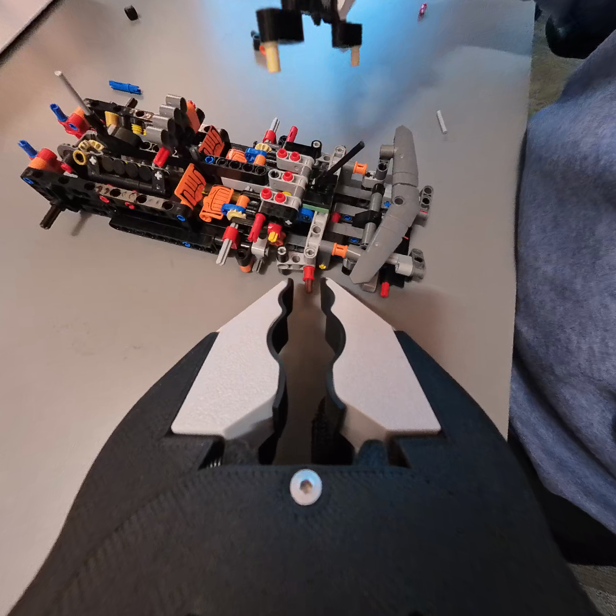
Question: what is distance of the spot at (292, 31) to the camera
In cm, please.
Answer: 9.6 cm

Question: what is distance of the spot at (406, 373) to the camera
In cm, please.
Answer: 7.8 cm

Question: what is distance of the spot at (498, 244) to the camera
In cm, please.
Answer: 18.8 cm

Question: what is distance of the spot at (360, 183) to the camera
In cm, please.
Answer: 19.8 cm

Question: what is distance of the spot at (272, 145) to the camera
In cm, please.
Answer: 17.0 cm

